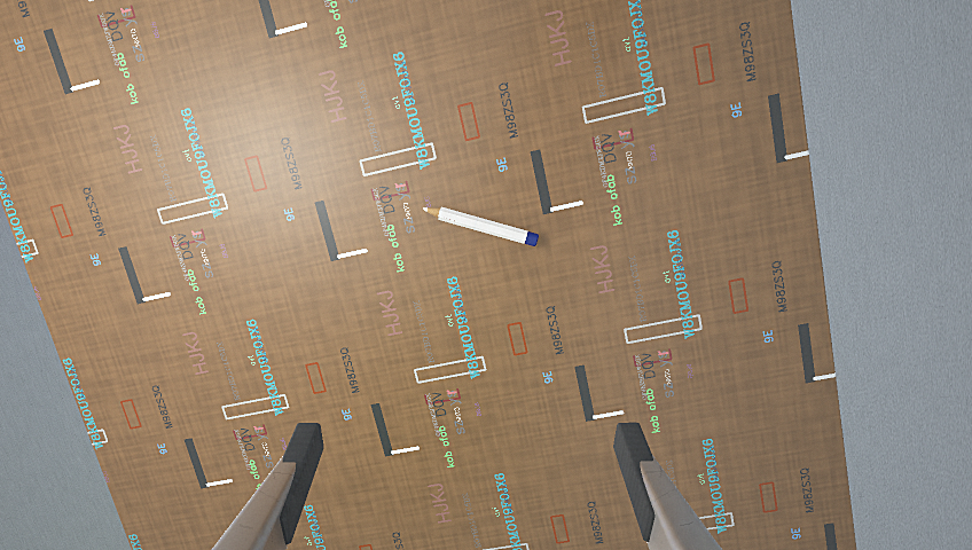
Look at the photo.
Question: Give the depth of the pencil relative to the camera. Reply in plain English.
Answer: It's 39.0 centimetres away.

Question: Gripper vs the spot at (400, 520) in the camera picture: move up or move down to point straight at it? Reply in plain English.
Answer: Nudge it down.

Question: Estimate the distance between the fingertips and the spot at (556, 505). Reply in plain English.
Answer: Approximately 36.8 centimetres.

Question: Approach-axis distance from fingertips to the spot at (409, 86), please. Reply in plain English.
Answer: 32.3 centimetres forward.

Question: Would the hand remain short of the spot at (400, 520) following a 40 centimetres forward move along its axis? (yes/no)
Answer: No.

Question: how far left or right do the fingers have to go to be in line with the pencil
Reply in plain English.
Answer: Best guess: 0.9 centimetres right.

